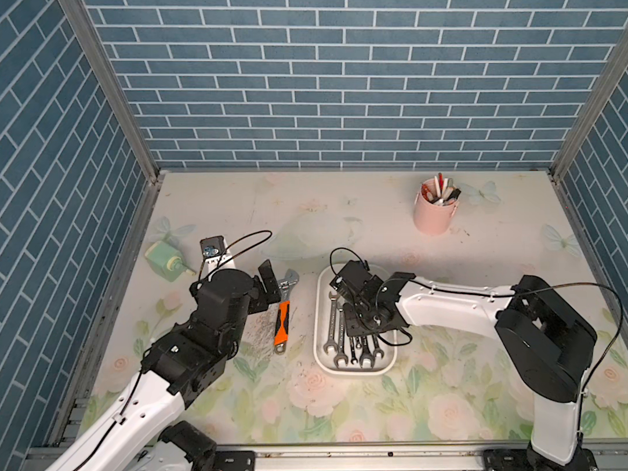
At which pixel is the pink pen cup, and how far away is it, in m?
(432, 216), 1.036 m
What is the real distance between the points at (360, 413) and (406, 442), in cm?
9.8
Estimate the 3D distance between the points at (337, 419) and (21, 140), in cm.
76.9
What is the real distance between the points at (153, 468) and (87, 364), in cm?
44.7
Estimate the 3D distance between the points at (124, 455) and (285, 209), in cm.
73.5
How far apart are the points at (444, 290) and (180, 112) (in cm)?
84.1
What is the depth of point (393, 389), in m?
0.851
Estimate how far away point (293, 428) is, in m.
0.803
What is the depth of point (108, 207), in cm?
104.1
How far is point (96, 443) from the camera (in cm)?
45.4
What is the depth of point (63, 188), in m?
0.865
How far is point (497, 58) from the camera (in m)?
0.998
